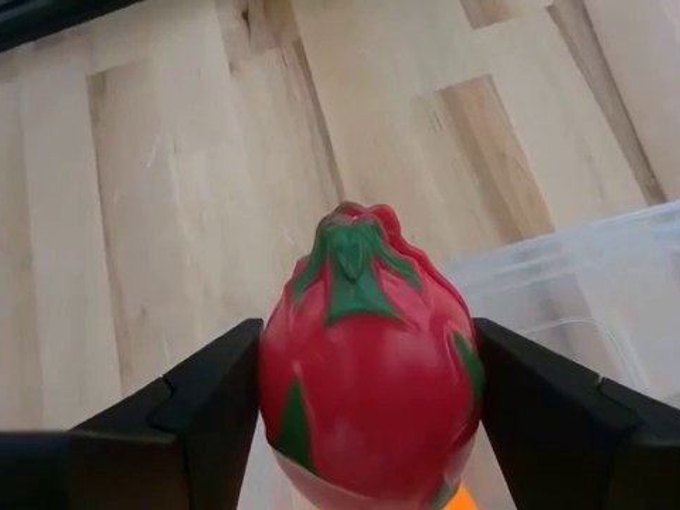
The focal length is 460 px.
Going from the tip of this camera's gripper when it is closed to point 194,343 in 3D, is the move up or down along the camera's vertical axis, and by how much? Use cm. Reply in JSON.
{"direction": "down", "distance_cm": 2.6}

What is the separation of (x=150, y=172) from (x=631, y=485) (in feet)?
0.87

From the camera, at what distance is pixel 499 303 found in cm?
21.8

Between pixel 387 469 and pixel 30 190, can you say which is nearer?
pixel 387 469

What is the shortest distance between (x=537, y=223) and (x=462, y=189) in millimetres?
40

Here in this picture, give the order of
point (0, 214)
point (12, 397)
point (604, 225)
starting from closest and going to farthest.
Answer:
point (604, 225), point (12, 397), point (0, 214)

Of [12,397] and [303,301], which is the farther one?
[12,397]

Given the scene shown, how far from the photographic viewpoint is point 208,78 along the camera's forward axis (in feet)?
0.91

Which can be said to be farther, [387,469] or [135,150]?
[135,150]

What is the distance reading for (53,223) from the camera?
266 millimetres

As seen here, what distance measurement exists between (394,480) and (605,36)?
0.26m

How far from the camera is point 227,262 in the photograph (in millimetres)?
244

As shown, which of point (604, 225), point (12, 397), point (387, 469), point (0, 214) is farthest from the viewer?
point (0, 214)

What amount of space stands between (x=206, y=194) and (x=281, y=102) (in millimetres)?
68

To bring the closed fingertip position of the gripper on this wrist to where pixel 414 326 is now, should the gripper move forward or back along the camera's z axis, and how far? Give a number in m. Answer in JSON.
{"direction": "back", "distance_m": 0.031}

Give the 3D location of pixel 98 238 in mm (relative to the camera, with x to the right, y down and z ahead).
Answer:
(-138, -9, 259)

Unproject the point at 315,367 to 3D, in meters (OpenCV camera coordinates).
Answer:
(-0.004, 0.019, 0.078)

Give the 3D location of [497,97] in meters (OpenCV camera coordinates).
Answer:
(0.084, -0.084, 0.245)

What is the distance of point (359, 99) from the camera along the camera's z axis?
0.844 ft

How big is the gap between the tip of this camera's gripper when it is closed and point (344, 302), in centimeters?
3.3

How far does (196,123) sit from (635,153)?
23.6 centimetres

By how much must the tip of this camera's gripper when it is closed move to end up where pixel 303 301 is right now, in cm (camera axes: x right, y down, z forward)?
(-1.5, -1.1, -2.5)

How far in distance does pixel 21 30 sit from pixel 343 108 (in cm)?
22.9

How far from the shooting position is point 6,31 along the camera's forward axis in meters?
0.30

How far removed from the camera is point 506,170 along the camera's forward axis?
23.4 cm

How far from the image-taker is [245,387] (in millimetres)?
83

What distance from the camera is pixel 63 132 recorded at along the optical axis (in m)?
0.28
